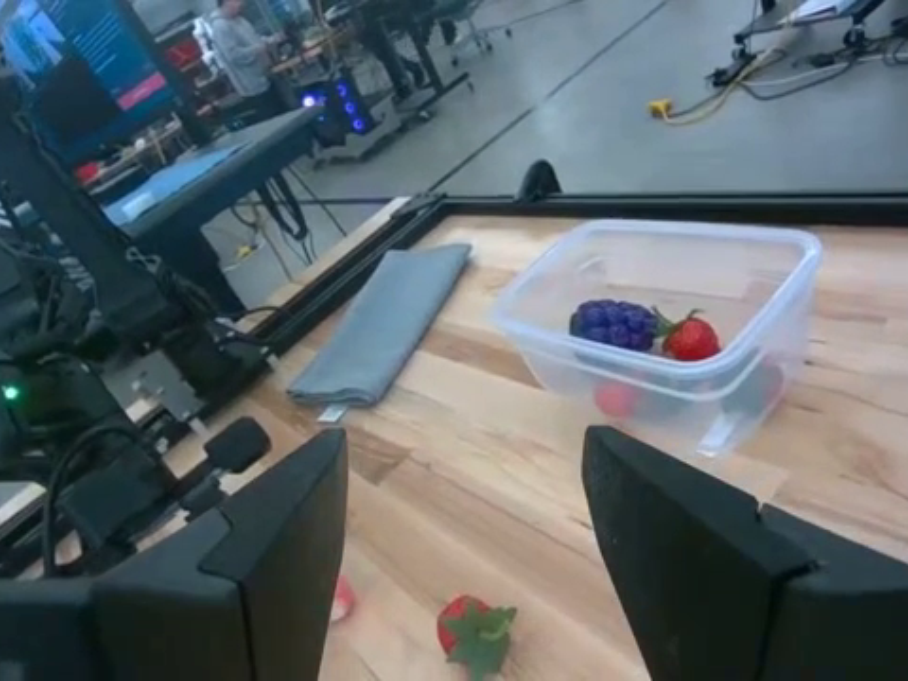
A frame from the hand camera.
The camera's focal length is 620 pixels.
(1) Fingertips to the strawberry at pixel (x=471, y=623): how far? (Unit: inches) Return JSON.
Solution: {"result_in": 9.3}
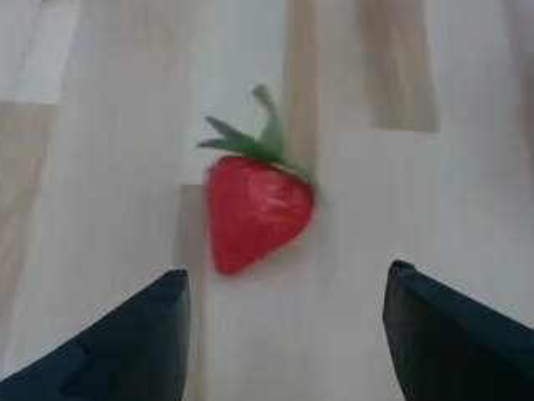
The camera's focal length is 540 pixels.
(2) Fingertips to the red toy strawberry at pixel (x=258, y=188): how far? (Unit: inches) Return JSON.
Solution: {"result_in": 1.6}
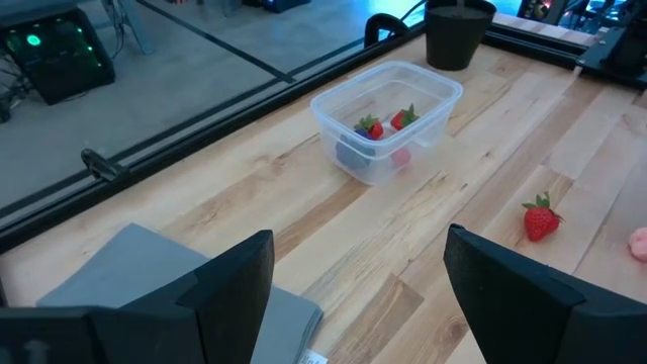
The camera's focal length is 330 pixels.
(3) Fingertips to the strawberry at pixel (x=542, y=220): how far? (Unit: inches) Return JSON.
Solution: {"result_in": 12.3}
